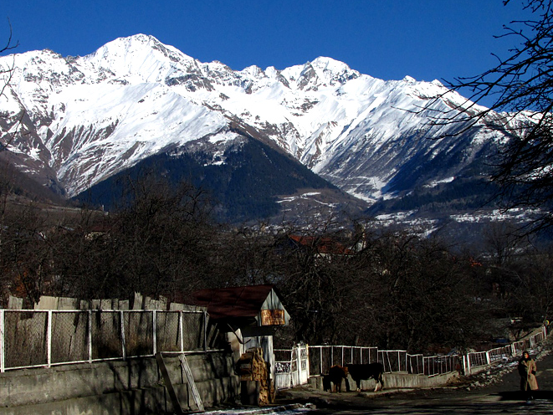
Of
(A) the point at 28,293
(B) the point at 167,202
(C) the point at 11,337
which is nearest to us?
(C) the point at 11,337

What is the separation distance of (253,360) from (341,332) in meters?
19.7

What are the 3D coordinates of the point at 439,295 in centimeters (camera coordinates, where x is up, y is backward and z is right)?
(-584, -4889, 1078)

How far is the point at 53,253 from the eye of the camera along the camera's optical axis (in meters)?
27.6

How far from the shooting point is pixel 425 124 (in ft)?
29.7

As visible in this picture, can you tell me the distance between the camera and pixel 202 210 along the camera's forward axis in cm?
3786

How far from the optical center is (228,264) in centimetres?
3632

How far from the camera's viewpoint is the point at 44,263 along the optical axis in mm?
26416

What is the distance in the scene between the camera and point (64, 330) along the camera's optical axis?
1260 centimetres

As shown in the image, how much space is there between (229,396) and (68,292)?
1044cm

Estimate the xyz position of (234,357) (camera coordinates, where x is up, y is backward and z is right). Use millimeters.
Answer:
(-3993, -19391, -1113)

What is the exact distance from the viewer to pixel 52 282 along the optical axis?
1076 inches

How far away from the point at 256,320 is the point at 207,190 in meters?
18.7

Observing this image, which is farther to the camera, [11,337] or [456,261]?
[456,261]

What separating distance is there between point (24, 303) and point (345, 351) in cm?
1369

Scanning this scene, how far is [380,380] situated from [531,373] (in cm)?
809

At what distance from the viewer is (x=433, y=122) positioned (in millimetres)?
8469

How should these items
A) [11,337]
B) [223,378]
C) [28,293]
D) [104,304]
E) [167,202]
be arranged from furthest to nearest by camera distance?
[167,202] → [28,293] → [223,378] → [104,304] → [11,337]

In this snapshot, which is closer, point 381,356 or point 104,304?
point 104,304

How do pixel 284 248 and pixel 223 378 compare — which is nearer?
pixel 223 378

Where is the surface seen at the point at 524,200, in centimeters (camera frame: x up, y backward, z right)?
(14, -1446, 481)

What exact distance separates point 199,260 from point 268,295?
45.3ft

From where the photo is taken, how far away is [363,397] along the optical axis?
2590 centimetres
